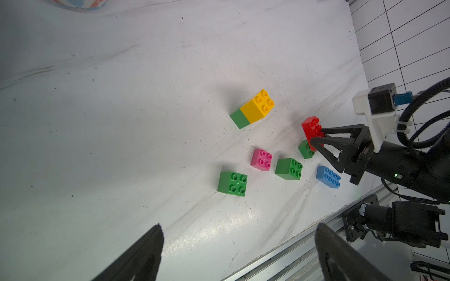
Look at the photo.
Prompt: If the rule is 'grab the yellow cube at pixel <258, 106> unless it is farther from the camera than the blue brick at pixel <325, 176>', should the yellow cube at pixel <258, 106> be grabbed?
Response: yes

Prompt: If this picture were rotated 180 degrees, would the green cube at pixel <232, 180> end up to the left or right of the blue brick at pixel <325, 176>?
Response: right

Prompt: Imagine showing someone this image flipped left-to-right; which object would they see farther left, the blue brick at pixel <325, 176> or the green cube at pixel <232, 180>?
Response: the blue brick

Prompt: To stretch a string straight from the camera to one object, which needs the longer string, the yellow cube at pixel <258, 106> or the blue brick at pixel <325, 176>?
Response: the blue brick

